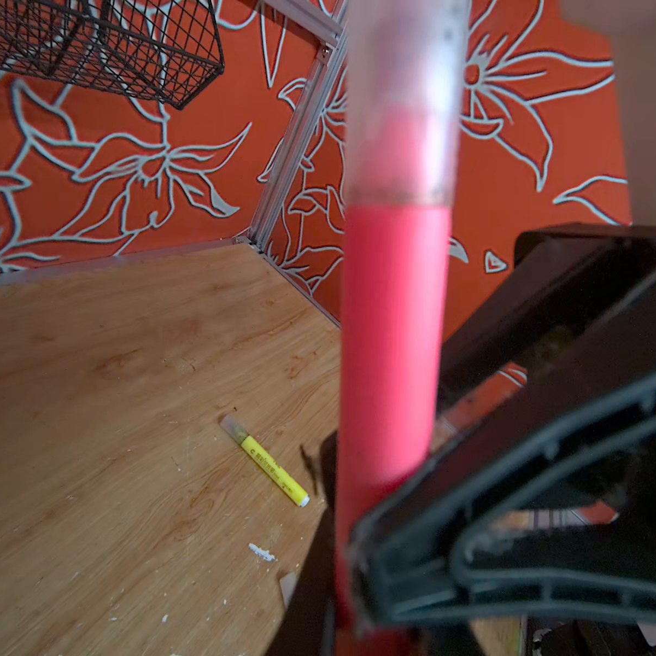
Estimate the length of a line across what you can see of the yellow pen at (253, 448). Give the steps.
True size ≈ 13.5 cm
Edges: (223, 418), (306, 503)
Size in pixels = √((306 − 223)² + (503 − 418)²) = 119 px
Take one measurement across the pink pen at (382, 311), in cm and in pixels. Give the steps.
True size ≈ 1.5 cm
Edges: (341, 311), (443, 313)
Size in pixels = √((443 − 341)² + (313 − 311)²) = 102 px
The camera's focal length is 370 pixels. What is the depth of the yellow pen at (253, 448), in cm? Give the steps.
Distance from the camera = focal length × true size ÷ size in pixels = 370 × 13.5 ÷ 119 = 42.0 cm
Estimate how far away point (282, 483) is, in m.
0.419
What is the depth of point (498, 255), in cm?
63.5
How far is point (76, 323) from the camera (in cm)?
43.8
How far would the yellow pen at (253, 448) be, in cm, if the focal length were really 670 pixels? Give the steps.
Distance from the camera = focal length × true size ÷ size in pixels = 670 × 13.5 ÷ 119 = 76.0 cm
